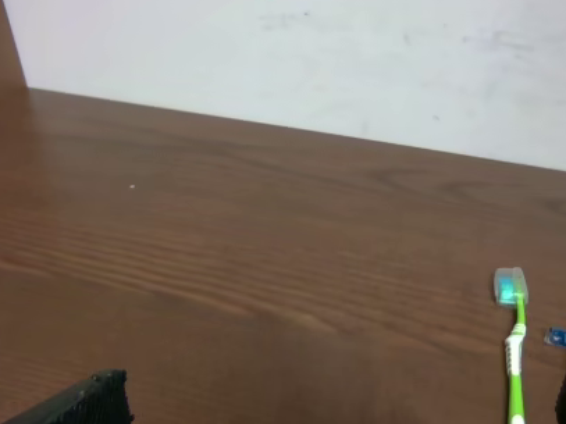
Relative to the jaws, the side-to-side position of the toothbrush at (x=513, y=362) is 4.7 inches to the right.
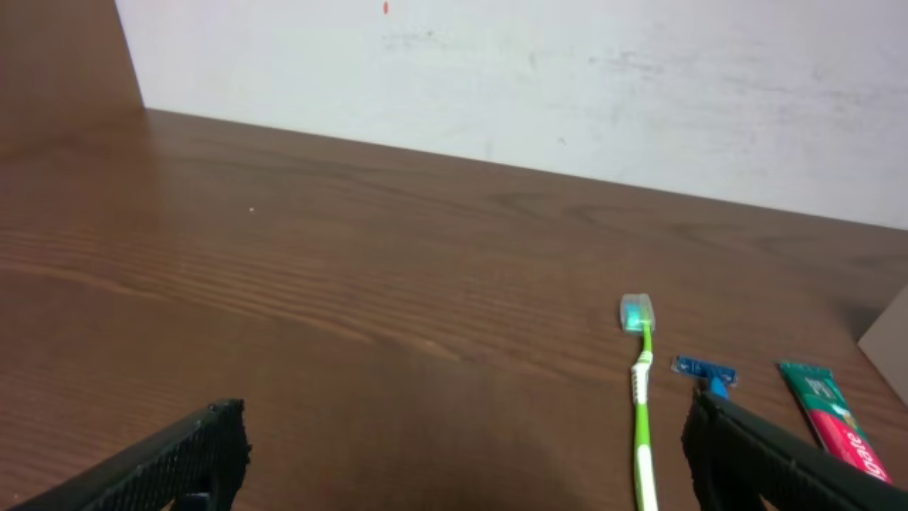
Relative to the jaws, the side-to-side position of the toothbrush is 4.7 inches to the right.
